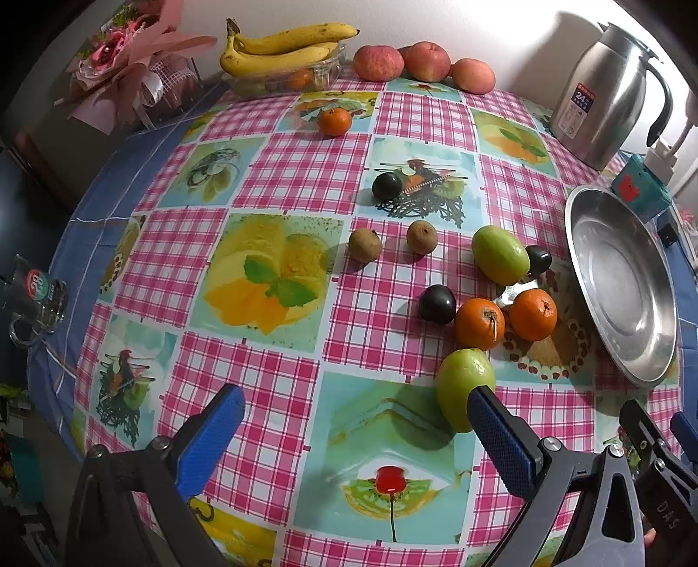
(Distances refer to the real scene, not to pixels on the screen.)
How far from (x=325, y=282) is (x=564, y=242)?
0.804 feet

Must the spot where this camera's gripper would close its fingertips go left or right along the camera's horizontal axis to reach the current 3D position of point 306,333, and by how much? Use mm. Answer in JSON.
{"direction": "left", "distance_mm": 34}

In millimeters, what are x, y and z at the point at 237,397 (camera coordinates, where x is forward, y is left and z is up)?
(101, 49, -38)

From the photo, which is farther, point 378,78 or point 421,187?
point 378,78

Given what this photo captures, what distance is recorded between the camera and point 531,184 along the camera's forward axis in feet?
0.767

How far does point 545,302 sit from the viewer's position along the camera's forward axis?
159mm

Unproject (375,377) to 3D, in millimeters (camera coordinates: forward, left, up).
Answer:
(179, -15, -48)

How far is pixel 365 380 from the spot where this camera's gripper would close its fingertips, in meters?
0.051

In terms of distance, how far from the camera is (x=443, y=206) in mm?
224

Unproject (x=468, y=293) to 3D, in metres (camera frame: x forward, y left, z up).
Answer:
(0.197, -0.090, 0.011)

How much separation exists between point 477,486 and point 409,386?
9.2 centimetres

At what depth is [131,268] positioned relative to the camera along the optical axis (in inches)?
8.69

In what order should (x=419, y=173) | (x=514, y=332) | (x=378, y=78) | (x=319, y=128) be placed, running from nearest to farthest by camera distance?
(x=514, y=332) → (x=419, y=173) → (x=319, y=128) → (x=378, y=78)

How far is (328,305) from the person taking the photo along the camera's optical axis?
0.198 meters

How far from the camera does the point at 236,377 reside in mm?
181

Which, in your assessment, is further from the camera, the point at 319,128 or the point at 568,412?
the point at 319,128

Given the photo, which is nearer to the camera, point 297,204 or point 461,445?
point 461,445

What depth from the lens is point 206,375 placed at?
181 millimetres

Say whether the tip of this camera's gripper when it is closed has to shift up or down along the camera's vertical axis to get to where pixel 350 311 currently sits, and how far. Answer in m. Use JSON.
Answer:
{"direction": "up", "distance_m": 0.032}

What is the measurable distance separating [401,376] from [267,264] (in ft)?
0.450

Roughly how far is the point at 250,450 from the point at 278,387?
0.051m

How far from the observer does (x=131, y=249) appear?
229mm

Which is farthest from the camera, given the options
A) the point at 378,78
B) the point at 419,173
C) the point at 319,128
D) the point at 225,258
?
the point at 378,78

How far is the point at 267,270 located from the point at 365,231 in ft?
0.279

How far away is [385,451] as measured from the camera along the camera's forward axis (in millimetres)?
159

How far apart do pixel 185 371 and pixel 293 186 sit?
195 mm

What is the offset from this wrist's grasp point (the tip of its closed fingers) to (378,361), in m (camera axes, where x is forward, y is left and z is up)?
(0.052, -0.017, -0.003)
